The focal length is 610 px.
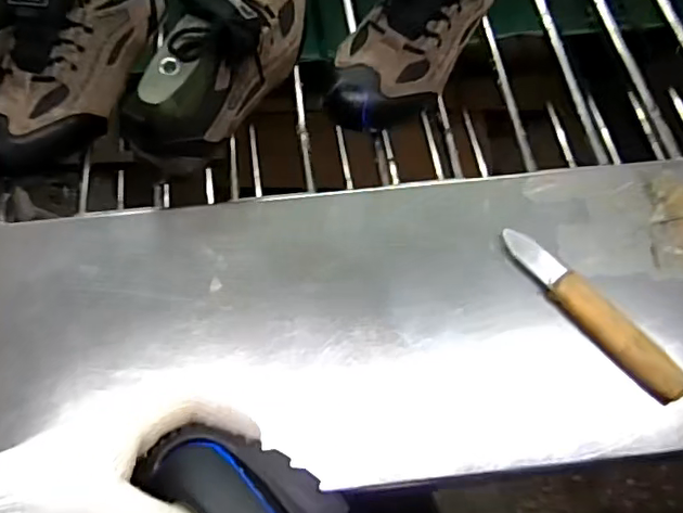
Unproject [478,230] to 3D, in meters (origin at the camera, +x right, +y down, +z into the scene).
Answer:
(0.110, -0.022, 0.515)

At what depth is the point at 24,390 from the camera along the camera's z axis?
43.6cm

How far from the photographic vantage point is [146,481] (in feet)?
1.06

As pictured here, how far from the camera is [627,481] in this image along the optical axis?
117.6cm

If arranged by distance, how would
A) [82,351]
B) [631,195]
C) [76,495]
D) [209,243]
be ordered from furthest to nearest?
[631,195] > [209,243] > [82,351] > [76,495]

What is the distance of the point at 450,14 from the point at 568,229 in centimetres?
22.2

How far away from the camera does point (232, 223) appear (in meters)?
0.50

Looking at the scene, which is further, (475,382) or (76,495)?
(475,382)

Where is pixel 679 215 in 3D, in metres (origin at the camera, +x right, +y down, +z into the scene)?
(0.276, -0.036, 0.540)

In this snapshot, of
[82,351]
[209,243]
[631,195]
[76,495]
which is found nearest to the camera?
[76,495]

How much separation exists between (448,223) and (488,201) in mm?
46

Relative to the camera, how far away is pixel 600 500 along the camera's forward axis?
1159 mm

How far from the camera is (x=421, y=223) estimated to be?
0.51 meters

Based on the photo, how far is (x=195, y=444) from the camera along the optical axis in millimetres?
340

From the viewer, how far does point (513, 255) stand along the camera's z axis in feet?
1.66

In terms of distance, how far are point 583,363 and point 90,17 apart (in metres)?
0.51

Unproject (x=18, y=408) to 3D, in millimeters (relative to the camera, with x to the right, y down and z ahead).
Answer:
(-238, 112, 429)

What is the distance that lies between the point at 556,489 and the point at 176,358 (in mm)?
928

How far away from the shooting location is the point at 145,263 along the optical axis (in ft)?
1.57

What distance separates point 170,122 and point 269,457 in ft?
0.90

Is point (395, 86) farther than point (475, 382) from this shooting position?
Yes

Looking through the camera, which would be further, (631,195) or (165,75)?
(631,195)

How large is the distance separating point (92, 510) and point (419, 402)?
0.24 m
